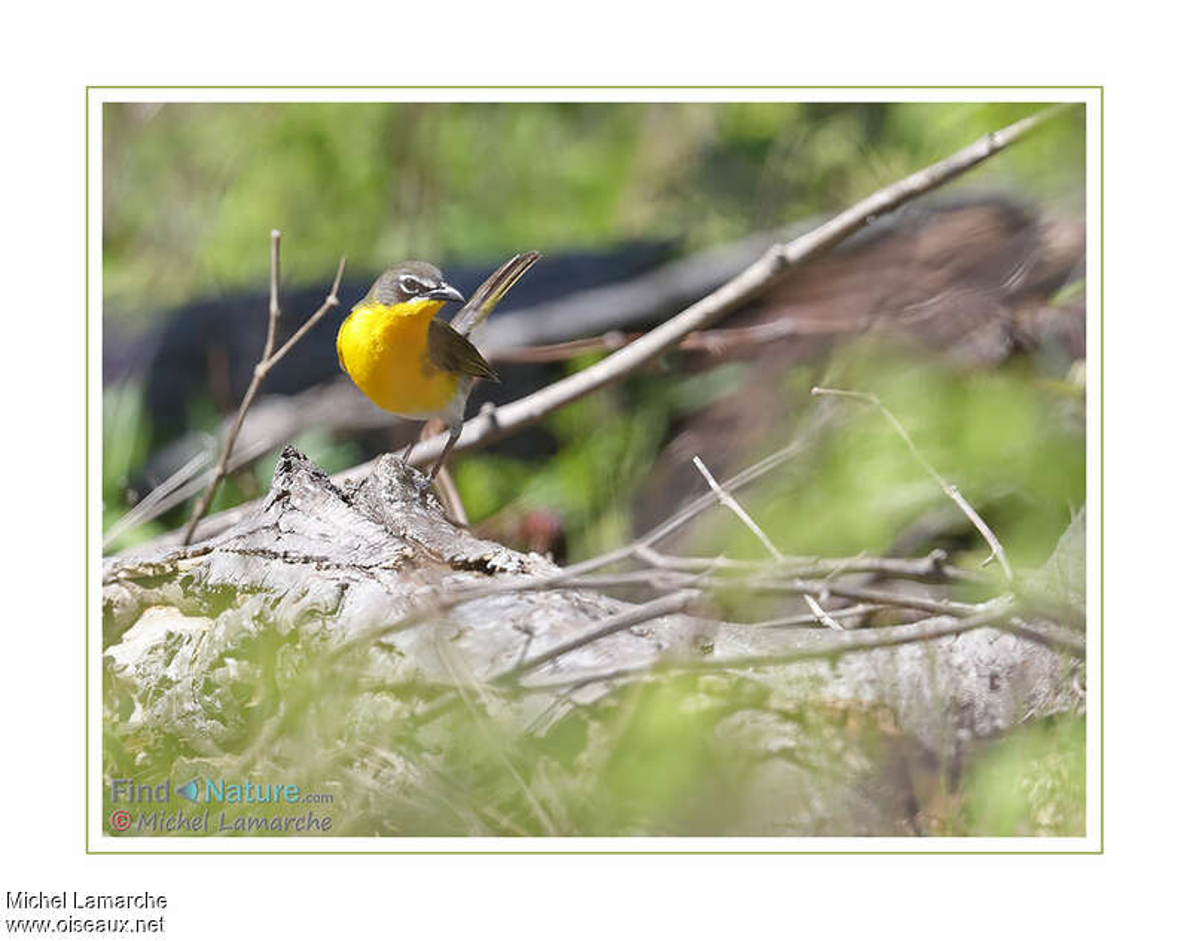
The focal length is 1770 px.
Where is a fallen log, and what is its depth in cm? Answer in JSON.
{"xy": [534, 680], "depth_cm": 93.4}
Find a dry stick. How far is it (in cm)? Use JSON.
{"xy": [707, 308], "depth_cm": 104.5}
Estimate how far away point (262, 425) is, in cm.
108.4
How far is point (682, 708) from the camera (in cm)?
92.4
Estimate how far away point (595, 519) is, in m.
1.034
